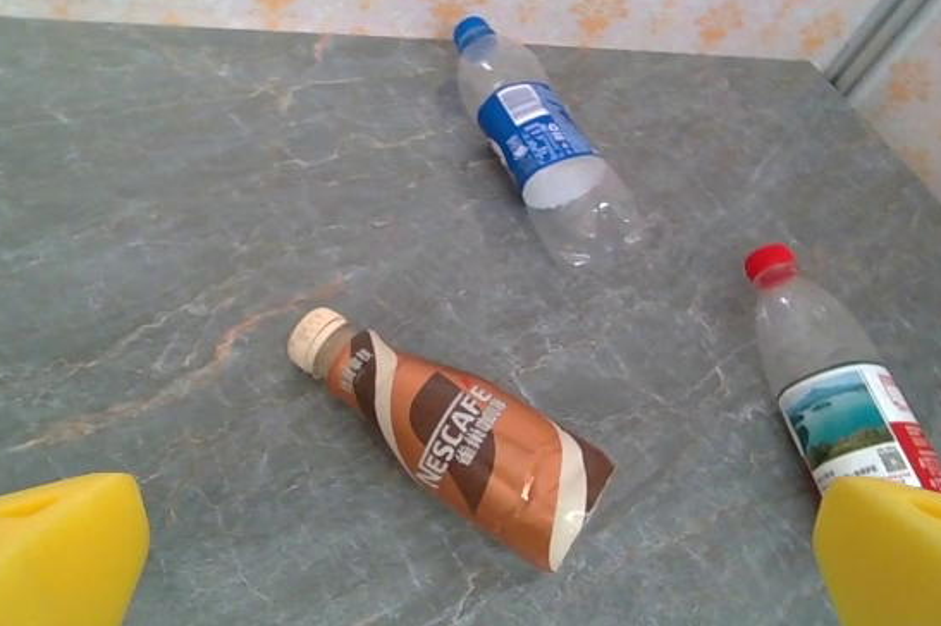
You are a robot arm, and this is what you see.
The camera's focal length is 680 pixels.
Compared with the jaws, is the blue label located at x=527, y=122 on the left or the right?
right

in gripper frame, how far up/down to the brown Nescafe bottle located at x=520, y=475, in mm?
down 134 millimeters

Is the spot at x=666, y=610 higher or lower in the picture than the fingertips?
lower

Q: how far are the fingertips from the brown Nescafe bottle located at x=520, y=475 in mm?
about 199 millimeters

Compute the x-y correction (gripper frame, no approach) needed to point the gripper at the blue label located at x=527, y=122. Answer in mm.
right 30 millimeters, down 43 millimeters

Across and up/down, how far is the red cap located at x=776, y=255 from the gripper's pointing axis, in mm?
right 196 millimeters, down 122 millimeters

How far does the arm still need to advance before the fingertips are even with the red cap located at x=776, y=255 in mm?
about 337 millimeters

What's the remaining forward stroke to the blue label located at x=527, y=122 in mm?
about 376 millimeters

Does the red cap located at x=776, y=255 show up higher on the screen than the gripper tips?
yes

